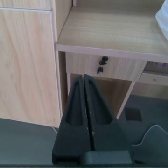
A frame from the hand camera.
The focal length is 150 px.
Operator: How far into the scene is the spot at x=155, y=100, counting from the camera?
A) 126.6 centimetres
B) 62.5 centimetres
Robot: A
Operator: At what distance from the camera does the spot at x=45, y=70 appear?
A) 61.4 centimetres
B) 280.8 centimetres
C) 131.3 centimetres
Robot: A
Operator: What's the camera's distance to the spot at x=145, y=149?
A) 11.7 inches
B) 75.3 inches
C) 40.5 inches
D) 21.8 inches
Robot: C
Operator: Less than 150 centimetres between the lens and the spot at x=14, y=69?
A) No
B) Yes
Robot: B
